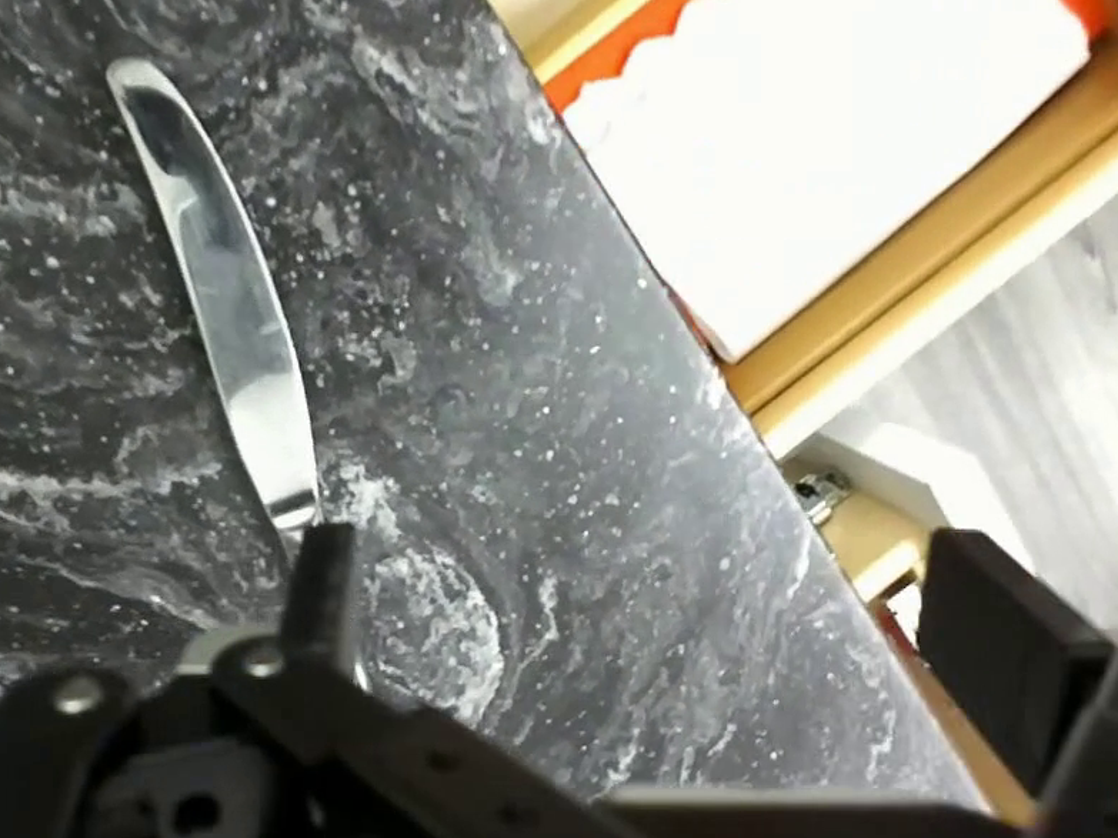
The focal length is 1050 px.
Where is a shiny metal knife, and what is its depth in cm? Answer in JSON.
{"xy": [247, 340], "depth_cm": 25.7}
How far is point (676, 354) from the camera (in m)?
0.288
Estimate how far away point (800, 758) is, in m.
0.338
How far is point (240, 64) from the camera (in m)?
0.244
